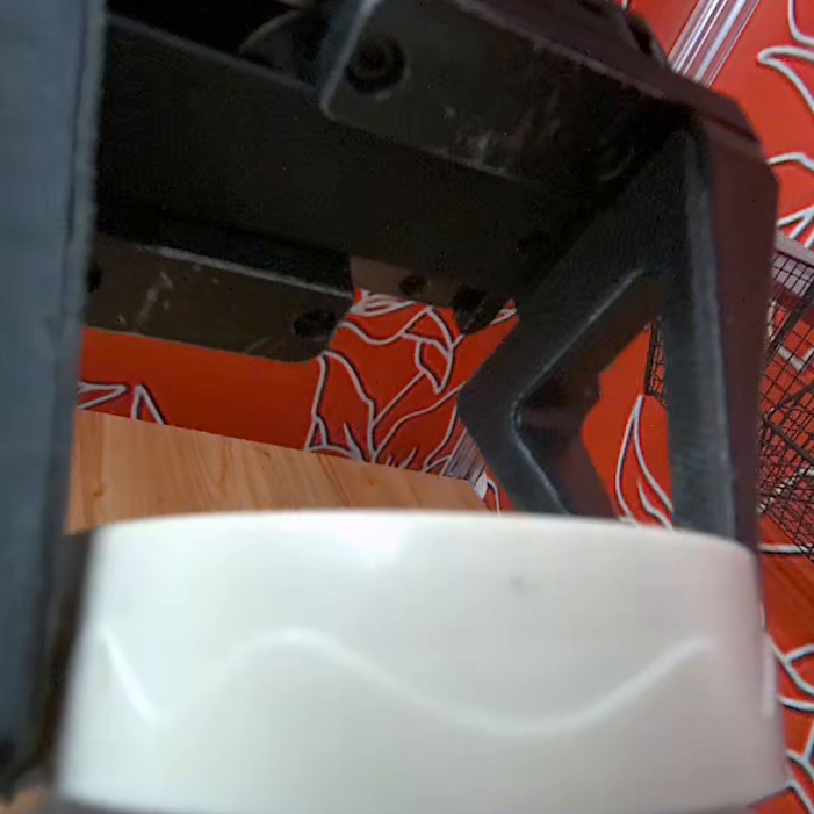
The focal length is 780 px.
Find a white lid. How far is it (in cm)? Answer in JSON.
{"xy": [323, 670], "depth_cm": 6.1}
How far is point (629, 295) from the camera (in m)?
0.135
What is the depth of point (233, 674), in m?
0.062
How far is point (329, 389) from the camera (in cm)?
88.5
